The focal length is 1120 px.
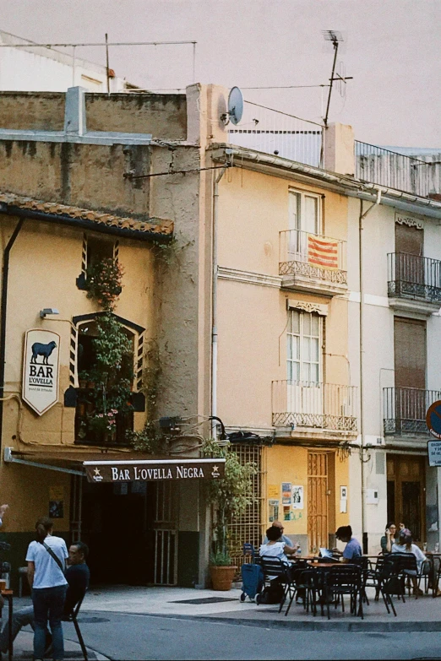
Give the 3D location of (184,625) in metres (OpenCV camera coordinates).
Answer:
(-0.53, 4.34, 16.47)

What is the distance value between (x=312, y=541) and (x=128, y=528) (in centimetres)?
421

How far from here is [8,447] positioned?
20.3 meters

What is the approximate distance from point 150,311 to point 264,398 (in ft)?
10.0

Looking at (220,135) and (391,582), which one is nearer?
(391,582)

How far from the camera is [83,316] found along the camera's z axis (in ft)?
71.5

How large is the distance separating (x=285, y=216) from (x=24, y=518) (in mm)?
8841

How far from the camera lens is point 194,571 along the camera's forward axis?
72.3 feet

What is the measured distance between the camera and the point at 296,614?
17484 millimetres

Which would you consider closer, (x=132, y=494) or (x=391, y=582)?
(x=391, y=582)

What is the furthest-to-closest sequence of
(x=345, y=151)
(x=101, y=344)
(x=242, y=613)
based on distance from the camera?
(x=345, y=151), (x=101, y=344), (x=242, y=613)

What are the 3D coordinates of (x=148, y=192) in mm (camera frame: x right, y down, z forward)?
(-1518, -2911, 23484)

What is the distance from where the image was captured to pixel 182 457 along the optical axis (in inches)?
875

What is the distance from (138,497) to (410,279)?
350 inches

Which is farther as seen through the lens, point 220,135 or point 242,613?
point 220,135

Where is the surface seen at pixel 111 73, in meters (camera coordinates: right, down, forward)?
(-3.07, -7.20, 31.33)

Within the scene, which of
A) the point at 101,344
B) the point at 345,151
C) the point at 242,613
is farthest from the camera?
the point at 345,151

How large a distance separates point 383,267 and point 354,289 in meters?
1.22

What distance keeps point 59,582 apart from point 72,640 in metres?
2.46

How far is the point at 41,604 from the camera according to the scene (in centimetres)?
1234

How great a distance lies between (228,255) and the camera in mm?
23281

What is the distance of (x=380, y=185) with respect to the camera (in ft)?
87.1

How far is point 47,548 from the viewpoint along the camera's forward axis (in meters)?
12.5
